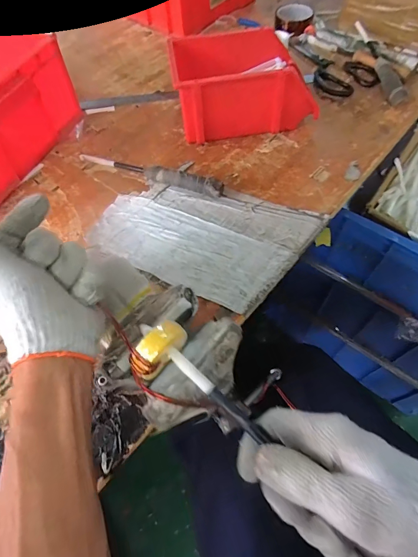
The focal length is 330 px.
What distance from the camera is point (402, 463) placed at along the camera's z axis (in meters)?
0.216

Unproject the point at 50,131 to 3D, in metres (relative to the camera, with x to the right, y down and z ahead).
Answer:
(-0.286, -0.267, 0.598)

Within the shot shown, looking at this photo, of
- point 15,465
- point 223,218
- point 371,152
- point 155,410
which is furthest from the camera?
point 371,152

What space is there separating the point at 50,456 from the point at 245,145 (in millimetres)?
555

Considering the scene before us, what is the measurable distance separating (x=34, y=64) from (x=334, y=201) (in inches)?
20.89

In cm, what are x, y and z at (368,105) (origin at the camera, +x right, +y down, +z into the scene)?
(31.5, -34.3, 65.3)

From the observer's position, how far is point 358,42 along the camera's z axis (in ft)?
2.459

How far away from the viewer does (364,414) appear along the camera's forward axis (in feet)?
3.548

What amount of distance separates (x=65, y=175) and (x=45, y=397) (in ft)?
1.541

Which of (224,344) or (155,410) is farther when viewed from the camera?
(224,344)

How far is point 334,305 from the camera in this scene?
886 millimetres

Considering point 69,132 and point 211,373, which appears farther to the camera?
point 69,132

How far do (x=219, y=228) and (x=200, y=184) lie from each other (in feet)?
0.266

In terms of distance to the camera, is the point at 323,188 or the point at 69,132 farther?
the point at 69,132

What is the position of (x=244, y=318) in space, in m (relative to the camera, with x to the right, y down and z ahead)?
(0.046, 0.052, 0.431)

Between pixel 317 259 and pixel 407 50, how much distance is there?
0.514 meters

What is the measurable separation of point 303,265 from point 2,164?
65.8 cm

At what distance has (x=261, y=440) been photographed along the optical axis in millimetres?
248

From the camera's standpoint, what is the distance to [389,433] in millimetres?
1072

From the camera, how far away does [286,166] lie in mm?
568

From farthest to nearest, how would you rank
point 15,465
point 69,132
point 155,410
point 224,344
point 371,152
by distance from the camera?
1. point 69,132
2. point 371,152
3. point 224,344
4. point 155,410
5. point 15,465

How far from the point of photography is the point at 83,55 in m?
0.800

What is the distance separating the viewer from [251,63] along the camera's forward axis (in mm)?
646
